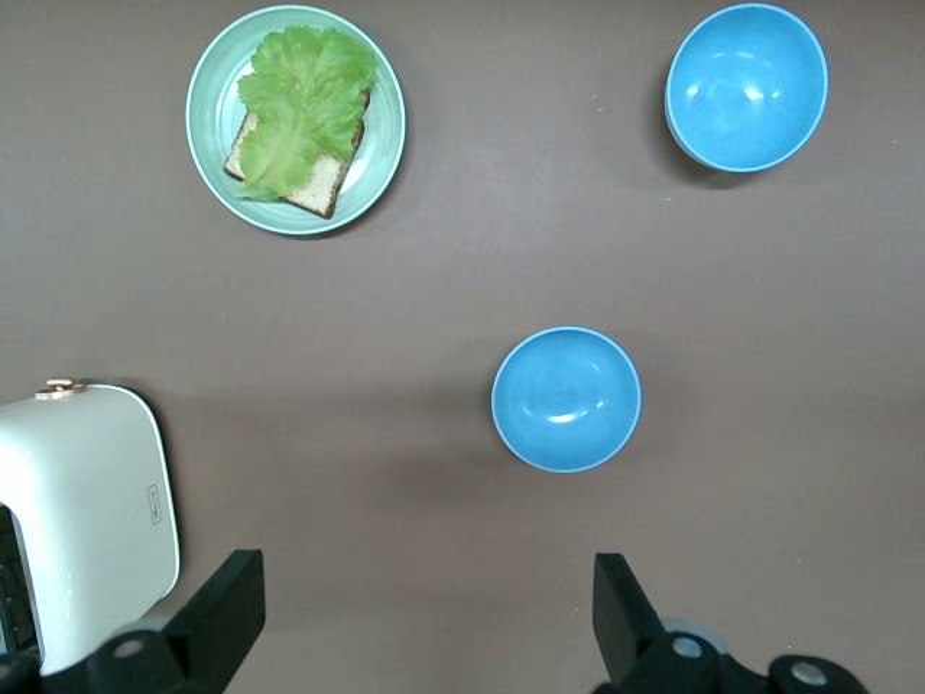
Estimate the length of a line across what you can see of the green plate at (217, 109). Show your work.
True size ≈ 19.8 cm
Edge pixels: (187, 120), (405, 120)
Apparent size = 405 - 187 = 218 px
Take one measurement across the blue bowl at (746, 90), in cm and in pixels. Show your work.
True size ≈ 13.1 cm
Edge pixels: (667, 88), (827, 88)
Apparent size = 827 - 667 = 160 px
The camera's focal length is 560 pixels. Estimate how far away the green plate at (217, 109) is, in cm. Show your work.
Distance = focal length × true size / apparent size = 560 × 19.8 / 218 = 50.9 cm
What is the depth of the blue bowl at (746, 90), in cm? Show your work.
Distance = focal length × true size / apparent size = 560 × 13.1 / 160 = 45.9 cm
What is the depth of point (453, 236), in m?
0.54
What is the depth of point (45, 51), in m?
0.52
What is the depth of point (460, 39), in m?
0.51
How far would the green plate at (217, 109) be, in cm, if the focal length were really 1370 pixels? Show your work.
Distance = focal length × true size / apparent size = 1370 × 19.8 / 218 = 124.4 cm
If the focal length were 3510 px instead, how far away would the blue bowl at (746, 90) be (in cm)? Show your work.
Distance = focal length × true size / apparent size = 3510 × 13.1 / 160 = 287.4 cm
